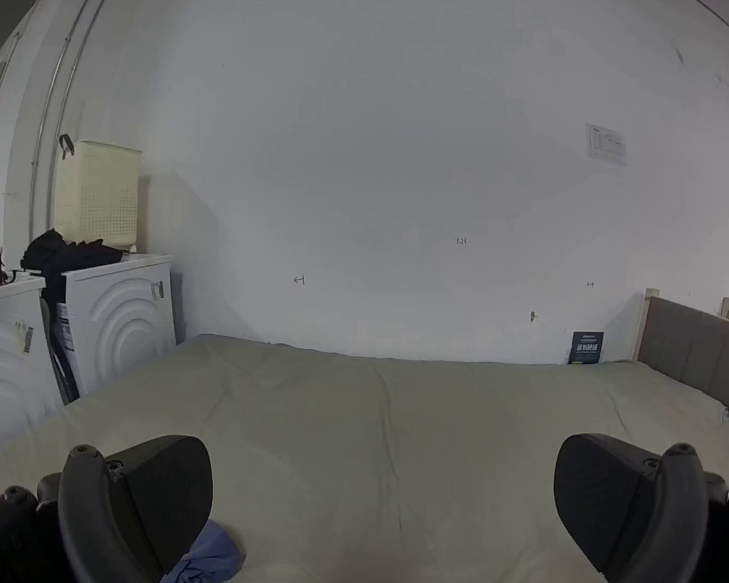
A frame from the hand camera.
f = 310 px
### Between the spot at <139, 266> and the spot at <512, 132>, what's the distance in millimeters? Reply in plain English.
From the spot at <139, 266> to the spot at <512, 132> it is 1579 millimetres.

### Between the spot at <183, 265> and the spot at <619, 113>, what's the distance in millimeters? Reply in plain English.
From the spot at <183, 265> to the spot at <619, 113> it is 2203 millimetres.

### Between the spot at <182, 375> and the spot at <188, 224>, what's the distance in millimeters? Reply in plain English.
From the spot at <182, 375> to the spot at <188, 224> it is 774 millimetres.

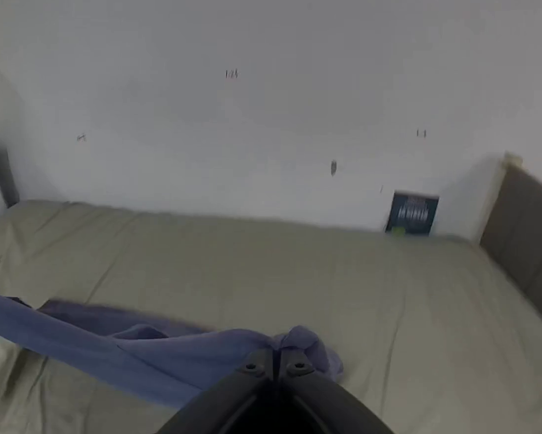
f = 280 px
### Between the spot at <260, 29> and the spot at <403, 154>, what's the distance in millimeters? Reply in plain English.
From the spot at <260, 29> to the spot at <403, 154> it is 592 millimetres.

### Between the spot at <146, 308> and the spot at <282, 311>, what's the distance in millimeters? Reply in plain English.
From the spot at <146, 308> to the spot at <282, 311> it is 296 millimetres.

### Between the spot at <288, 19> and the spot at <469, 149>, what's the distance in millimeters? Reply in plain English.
From the spot at <288, 19> to the spot at <469, 149> it is 718 millimetres.

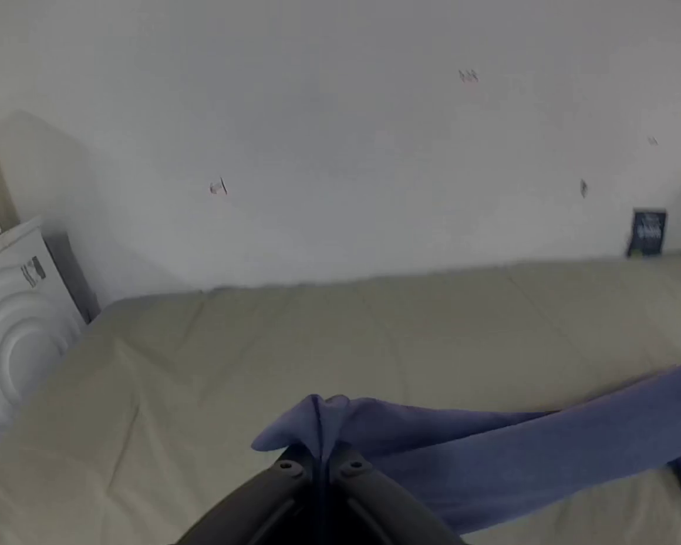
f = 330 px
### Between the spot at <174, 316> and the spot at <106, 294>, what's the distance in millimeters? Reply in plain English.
From the spot at <174, 316> to the spot at <106, 294> it is 520 millimetres.

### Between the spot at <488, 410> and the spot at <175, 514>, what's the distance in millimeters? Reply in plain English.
From the spot at <488, 410> to the spot at <175, 514> it is 432 millimetres.

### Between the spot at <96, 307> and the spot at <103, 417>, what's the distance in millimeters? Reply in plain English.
From the spot at <96, 307> to the spot at <103, 417> it is 788 millimetres.

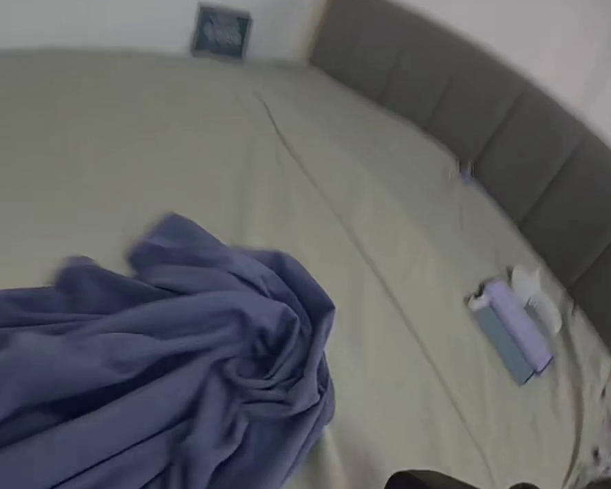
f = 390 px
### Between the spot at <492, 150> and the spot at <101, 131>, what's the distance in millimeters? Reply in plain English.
From the spot at <492, 150> to the spot at <101, 131> it is 825 millimetres.

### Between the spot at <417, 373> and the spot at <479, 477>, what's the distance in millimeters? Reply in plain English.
From the spot at <417, 373> to the spot at <479, 477> it is 147 millimetres.

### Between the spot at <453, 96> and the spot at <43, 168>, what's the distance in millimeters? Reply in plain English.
From the spot at <453, 96> to the spot at <43, 168> it is 910 millimetres.

